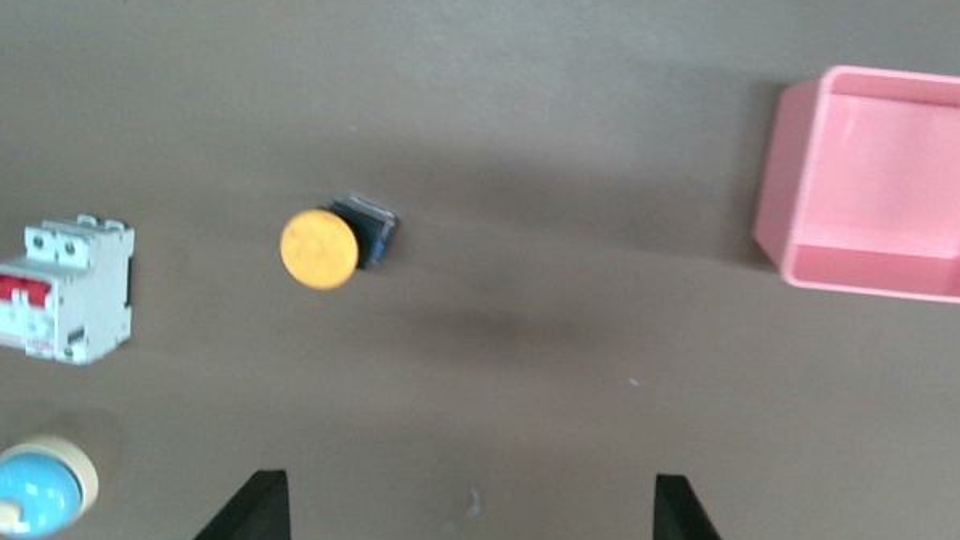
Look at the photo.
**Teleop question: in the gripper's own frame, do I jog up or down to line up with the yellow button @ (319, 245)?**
Up

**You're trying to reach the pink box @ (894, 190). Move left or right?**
Right

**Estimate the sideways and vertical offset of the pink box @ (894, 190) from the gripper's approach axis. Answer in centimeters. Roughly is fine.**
24 cm to the right and 8 cm up

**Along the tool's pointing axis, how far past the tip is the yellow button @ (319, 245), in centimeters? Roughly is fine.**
15 cm

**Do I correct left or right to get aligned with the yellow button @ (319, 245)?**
Left

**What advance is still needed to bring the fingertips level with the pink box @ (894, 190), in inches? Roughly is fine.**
9 in

